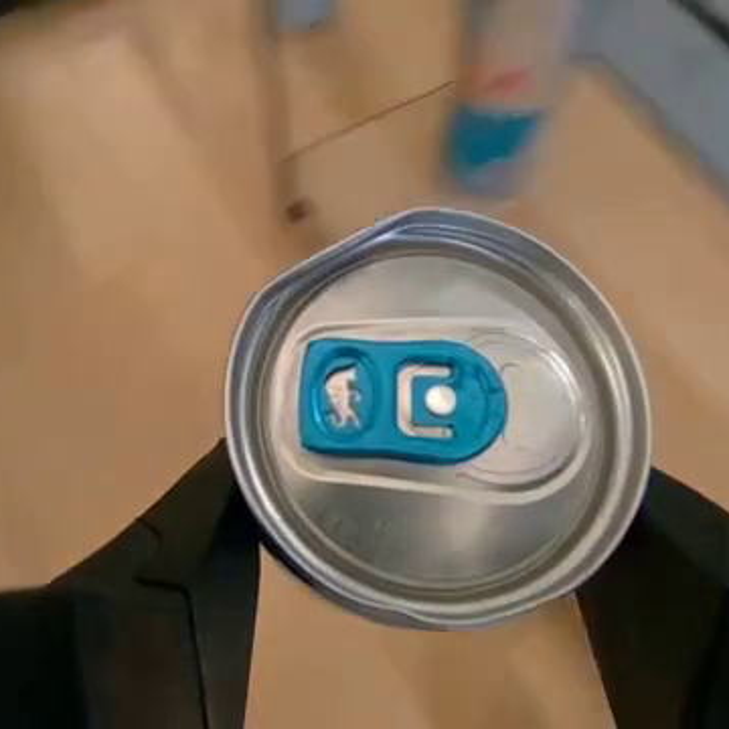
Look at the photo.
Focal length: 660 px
Prompt: What's the distance to the silver-and-blue canned beverage @ (438, 438) from the camera position, in centimeters?
Response: 8.2

Prompt: The silver-and-blue canned beverage @ (438, 438): how wide, in centimeters?
Response: 5.3

